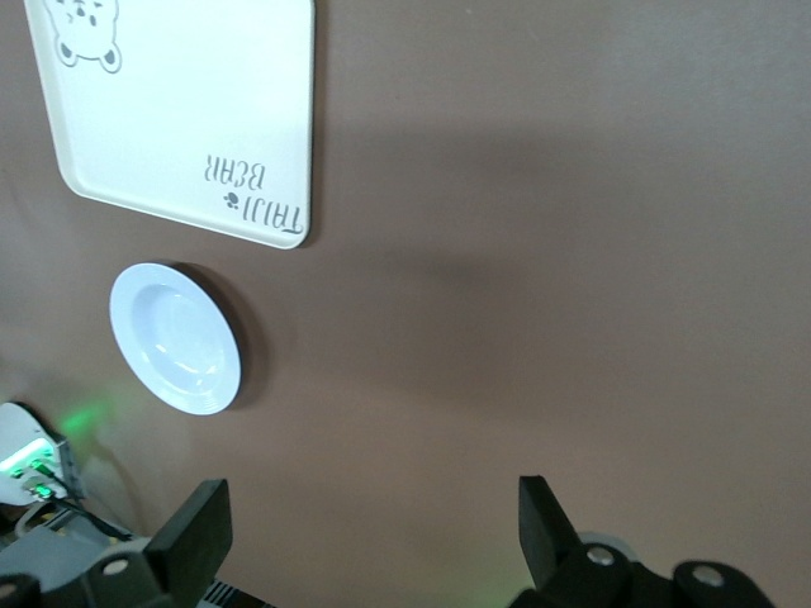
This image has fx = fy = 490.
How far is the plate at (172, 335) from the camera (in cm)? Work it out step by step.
Real size ≈ 21.9 cm
Edges: (128, 268), (222, 409)
Size in the image = √((222 − 128)² + (409 − 268)²) = 169 px
Depth = focal length × real size / size in the image = 490 × 21.9 / 169 = 63.5 cm
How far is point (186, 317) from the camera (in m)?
0.647
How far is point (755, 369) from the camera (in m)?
0.405
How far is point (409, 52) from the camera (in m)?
0.423
